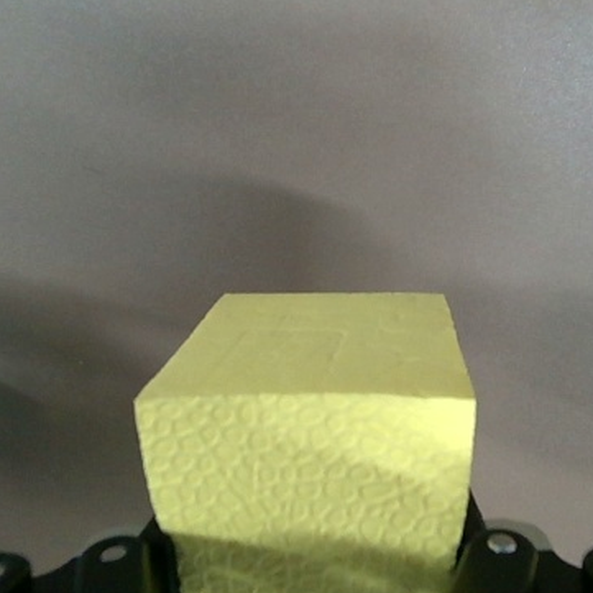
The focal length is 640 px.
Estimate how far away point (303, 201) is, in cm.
26.2
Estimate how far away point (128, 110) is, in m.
0.261
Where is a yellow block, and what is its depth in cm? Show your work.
Position in the image: (307, 426)
Opposite edges: (145, 467), (468, 467)
Size in the image = 468 − 145 = 323 px
Physical size ≈ 5.8 cm
Distance = focal length × physical size / size in the image = 640 × 5.8 / 323 = 11.5 cm
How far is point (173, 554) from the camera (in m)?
0.122
